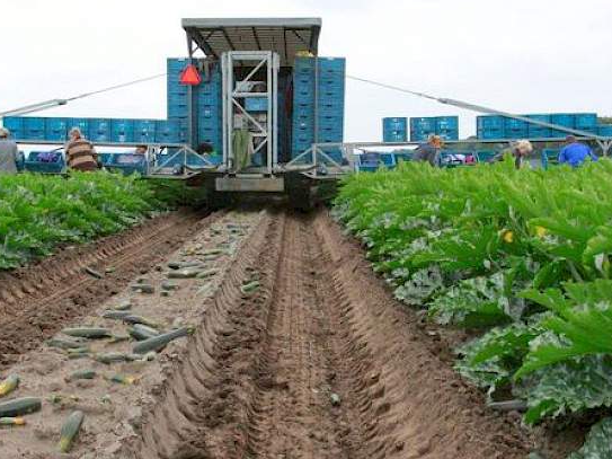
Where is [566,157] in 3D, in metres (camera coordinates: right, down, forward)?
(3.84, -1.07, 10.80)

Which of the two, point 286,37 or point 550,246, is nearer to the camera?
point 550,246

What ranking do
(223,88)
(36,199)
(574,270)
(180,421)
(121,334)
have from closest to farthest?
1. (574,270)
2. (180,421)
3. (121,334)
4. (36,199)
5. (223,88)

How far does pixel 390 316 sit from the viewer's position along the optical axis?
17.4 feet

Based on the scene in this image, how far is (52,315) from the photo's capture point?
573 cm

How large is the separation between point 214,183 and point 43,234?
7.99 meters

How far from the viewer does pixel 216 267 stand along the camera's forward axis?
7.39m

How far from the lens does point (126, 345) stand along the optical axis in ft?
14.9

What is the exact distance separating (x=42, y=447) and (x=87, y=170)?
13006mm

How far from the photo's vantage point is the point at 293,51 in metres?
17.4

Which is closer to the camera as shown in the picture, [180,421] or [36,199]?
[180,421]

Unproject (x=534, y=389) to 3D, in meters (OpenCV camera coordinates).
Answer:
(0.76, 0.53, 2.45)

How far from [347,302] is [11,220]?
3536mm

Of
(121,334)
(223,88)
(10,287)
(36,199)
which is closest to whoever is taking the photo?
(121,334)

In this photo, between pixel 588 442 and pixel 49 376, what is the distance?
9.11 ft

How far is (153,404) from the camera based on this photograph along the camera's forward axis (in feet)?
11.2

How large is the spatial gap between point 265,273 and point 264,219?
632 centimetres

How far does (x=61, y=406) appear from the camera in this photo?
337 centimetres

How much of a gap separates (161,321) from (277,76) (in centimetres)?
1252

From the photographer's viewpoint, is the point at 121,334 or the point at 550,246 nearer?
the point at 550,246

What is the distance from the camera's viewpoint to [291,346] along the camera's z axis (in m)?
5.33

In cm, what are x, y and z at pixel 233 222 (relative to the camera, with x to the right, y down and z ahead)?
(-133, -13, 1313)

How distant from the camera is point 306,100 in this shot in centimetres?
1709
